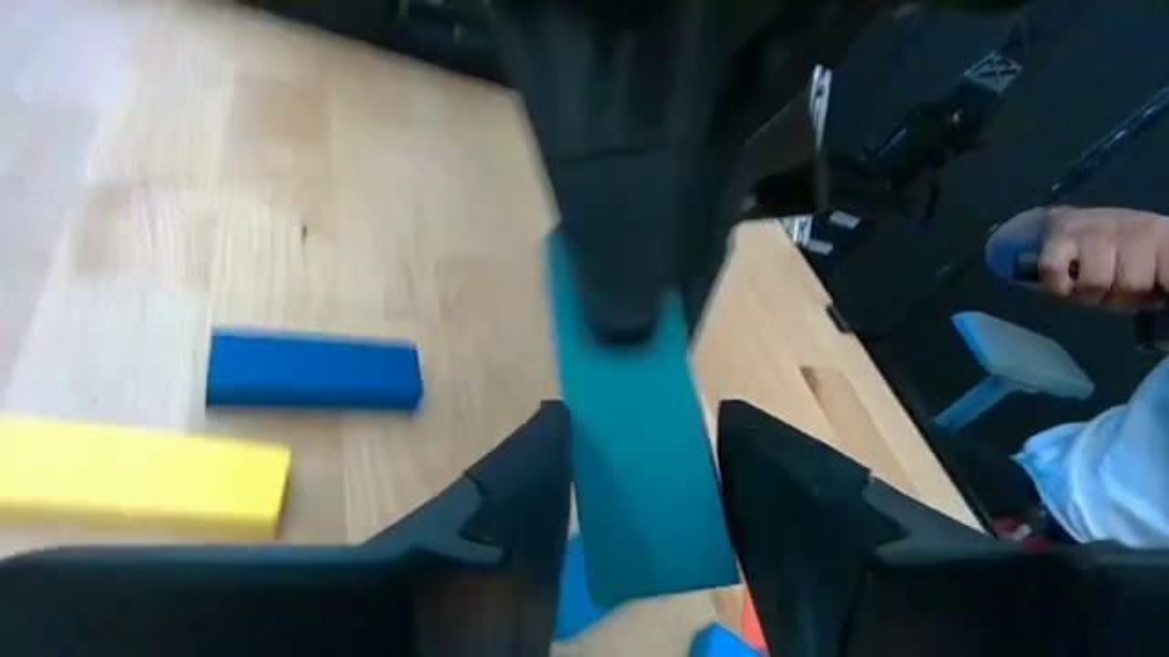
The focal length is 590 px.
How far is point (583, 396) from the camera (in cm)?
10.2
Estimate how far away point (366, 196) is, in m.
0.300
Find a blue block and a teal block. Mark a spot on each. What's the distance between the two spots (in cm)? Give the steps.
Blue block: pixel (305, 371), depth ≈ 20.7 cm
Teal block: pixel (654, 539), depth ≈ 9.2 cm
Difference across the image ≈ 11.1 cm
Depth difference = 20.7 - 9.2 = 11.5 cm
Straight-line distance = √(difference across the image² + depth difference²) = √(11.1² + 11.5²) = 16.0 cm
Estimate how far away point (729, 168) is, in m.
0.119
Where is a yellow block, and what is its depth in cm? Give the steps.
Location: (106, 473)
Opposite edges: (137, 522), (146, 429)
Size in pixels = √((146 - 137)² + (522 - 429)²) = 93 px
True size ≈ 2.7 cm
Depth = focal length × true size / size in pixels = 590 × 2.7 / 93 = 17.1 cm
